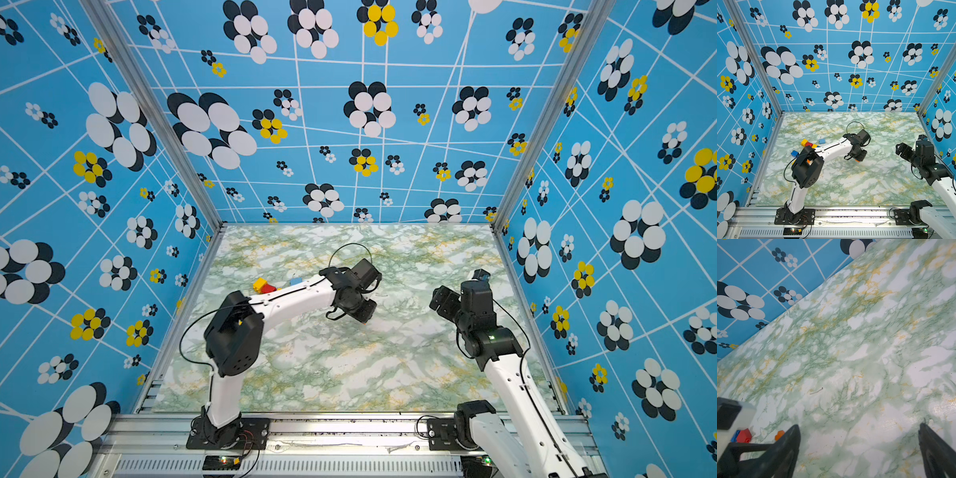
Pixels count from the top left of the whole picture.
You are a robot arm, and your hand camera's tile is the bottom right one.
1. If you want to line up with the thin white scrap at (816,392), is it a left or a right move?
Left.
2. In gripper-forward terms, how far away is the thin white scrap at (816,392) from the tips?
19.6 cm.
